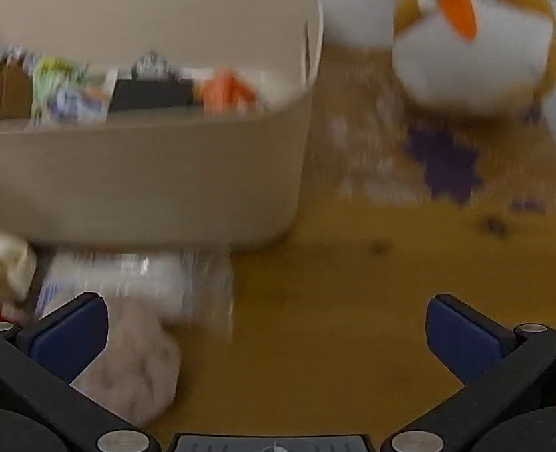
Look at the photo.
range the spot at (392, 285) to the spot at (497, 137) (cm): 17.6
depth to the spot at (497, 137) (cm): 37.9
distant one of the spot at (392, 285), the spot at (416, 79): spot at (416, 79)
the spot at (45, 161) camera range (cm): 22.2
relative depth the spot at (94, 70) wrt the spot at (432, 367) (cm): 13.8
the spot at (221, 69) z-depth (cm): 40.3
